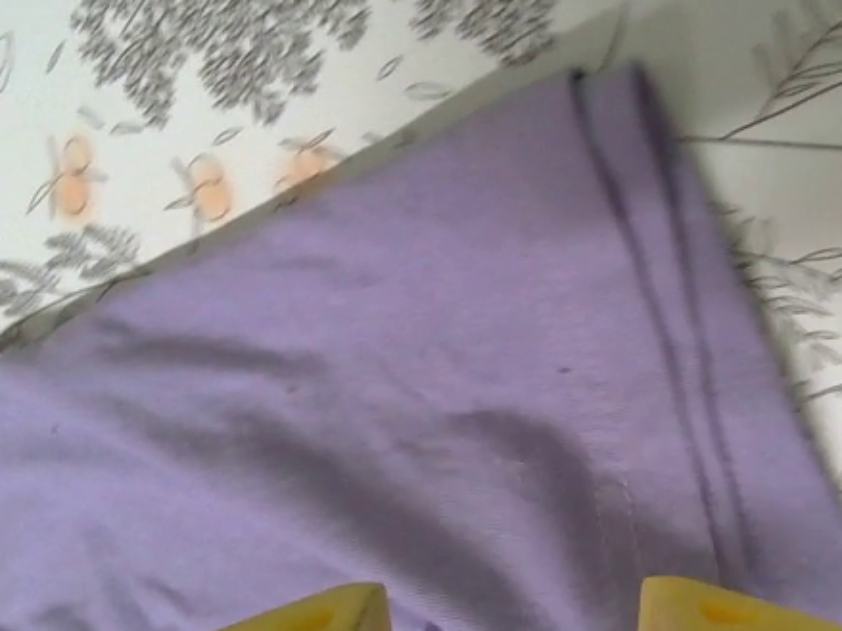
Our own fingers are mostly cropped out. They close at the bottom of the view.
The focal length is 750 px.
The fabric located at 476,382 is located 0.072 m from the end effector's fingertips.
